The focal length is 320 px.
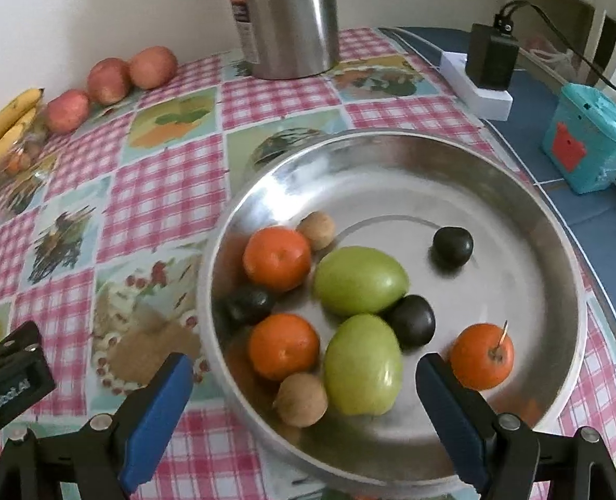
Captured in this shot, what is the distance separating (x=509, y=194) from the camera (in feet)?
0.633

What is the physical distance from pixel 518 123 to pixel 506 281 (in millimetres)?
213

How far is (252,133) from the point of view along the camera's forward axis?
288 millimetres

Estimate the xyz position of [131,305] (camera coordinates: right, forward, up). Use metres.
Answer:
(-0.127, 0.203, -0.038)

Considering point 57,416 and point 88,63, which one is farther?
point 88,63

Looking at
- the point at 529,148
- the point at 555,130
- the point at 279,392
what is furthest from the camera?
the point at 529,148

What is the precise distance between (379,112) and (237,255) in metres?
0.205

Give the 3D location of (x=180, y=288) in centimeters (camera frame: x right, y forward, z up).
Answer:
(-8.8, 20.6, -2.6)

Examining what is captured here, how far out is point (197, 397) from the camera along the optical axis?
0.540ft

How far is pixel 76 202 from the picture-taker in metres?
0.276

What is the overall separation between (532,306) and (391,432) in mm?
120

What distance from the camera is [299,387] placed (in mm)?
134

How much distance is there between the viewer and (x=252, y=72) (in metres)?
0.358

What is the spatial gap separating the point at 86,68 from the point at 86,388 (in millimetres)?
499

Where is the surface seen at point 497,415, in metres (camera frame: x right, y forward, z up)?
(0.052, 0.067, -0.044)

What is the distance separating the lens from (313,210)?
225 mm

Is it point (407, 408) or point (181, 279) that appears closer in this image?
point (407, 408)

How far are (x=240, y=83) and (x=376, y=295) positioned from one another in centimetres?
32.9

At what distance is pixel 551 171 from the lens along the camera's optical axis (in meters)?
0.237

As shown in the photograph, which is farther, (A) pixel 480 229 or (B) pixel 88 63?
(B) pixel 88 63

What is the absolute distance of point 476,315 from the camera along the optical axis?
0.575 feet

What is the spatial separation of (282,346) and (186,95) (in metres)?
0.350

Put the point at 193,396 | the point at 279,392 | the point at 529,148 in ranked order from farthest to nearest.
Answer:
the point at 529,148, the point at 193,396, the point at 279,392
